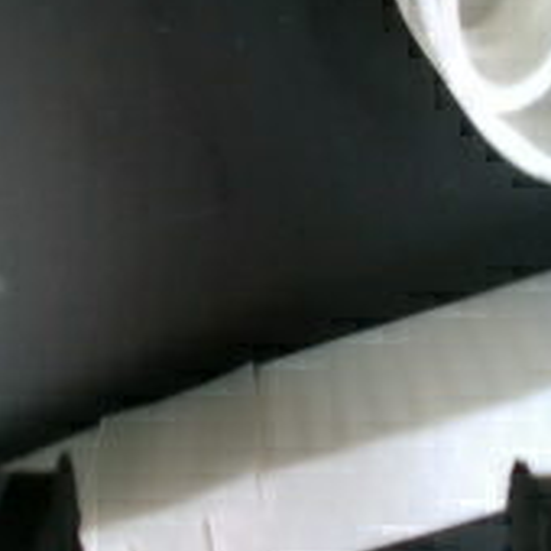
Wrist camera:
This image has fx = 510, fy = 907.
1. What's the z-distance of pixel column 351, row 426 from the camera (cm)? Reply in plain English.
Seen from the camera, pixel column 351, row 426 lies at a depth of 14.4 centimetres.
2. I need the actual distance from pixel column 351, row 426 to pixel column 319, row 225, not the on-screen one. In cm, please. Reply in plain English.
Measured point to point, pixel column 351, row 426 and pixel column 319, row 225 are 3.5 centimetres apart.
3. Tell me how far into the scene pixel column 160, row 234 sits, measured from the camera. In cm, please. Reply in plain English.
The distance between the lens and pixel column 160, row 234 is 15.3 centimetres.
4. Checking: how far is pixel column 520, row 384 from my camera right now (cm)? Reply in plain English.
Looking through the camera, pixel column 520, row 384 is about 14.0 centimetres away.
5. Give an estimate of the distance between pixel column 176, row 115 and pixel column 374, row 435. In cm, please. Reply in plain English.
The distance of pixel column 176, row 115 from pixel column 374, row 435 is about 7.4 centimetres.
6. Give me the range from the camera to pixel column 319, row 225. In cm, please. Reply in plain English.
The distance between the lens and pixel column 319, row 225 is 15.5 centimetres.
